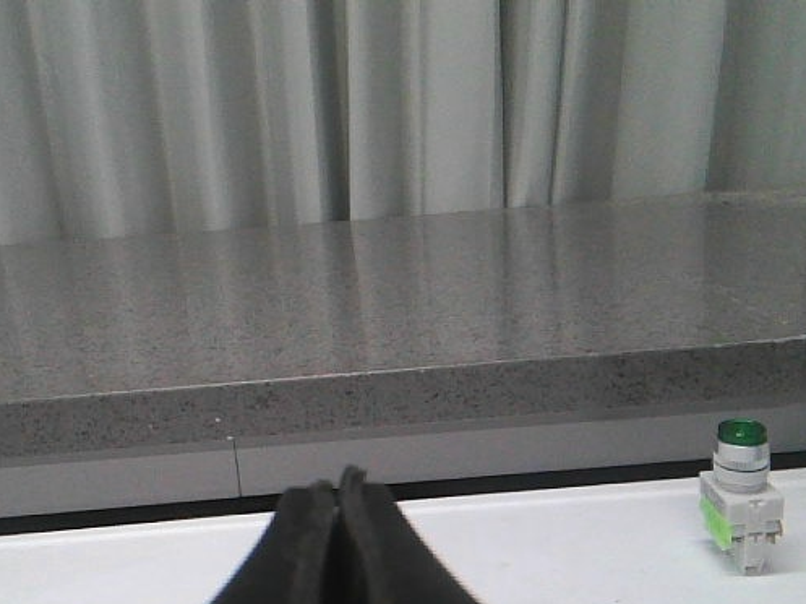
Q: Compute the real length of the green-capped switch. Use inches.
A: I'd guess 3.3 inches.
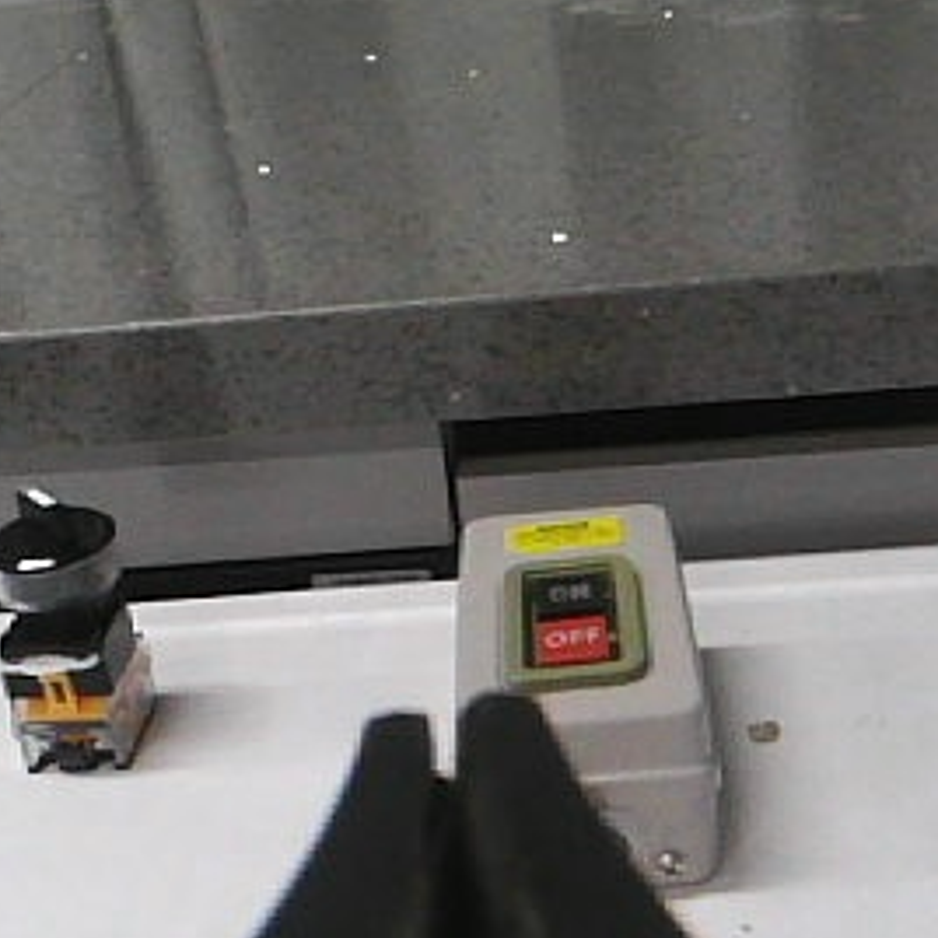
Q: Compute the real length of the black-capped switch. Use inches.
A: I'd guess 2.9 inches.
